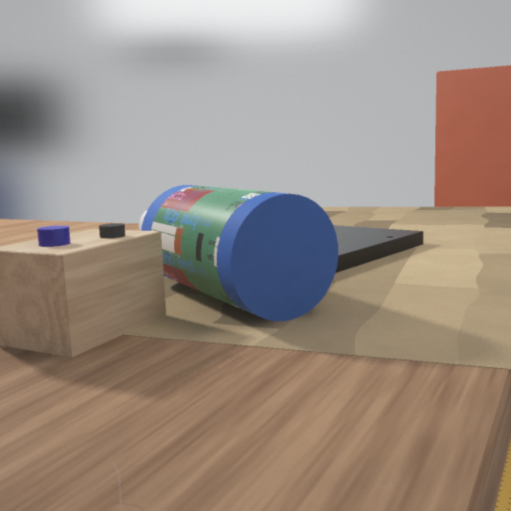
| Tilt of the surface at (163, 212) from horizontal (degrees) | 55 |
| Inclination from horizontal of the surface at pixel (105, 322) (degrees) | 90 |
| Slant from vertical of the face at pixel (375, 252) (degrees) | 0 |
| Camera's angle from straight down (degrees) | 80 |
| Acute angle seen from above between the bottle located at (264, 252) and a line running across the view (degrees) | 59 |
